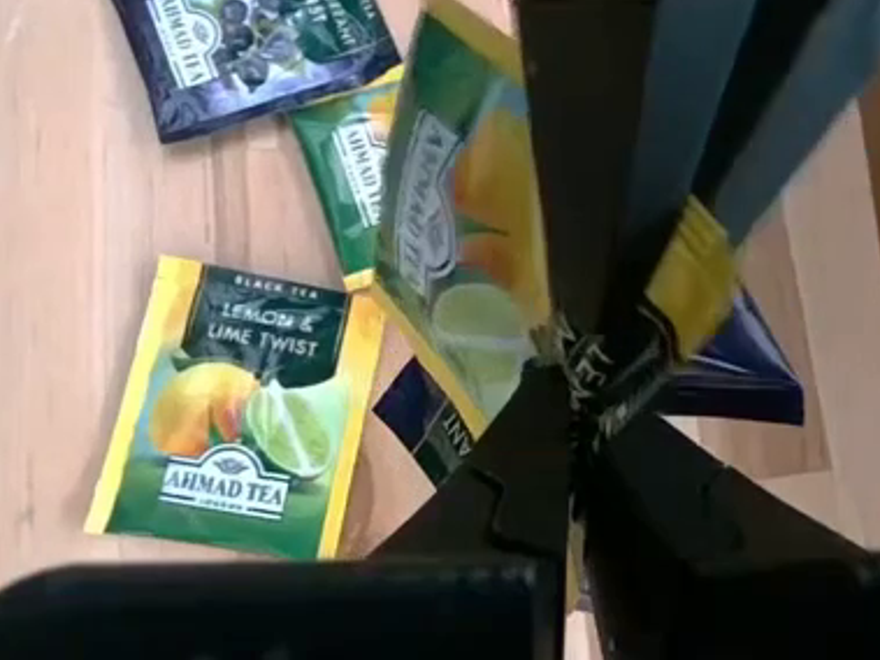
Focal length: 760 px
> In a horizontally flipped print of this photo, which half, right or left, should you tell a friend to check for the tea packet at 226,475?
Right
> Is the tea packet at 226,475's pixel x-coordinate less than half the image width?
Yes
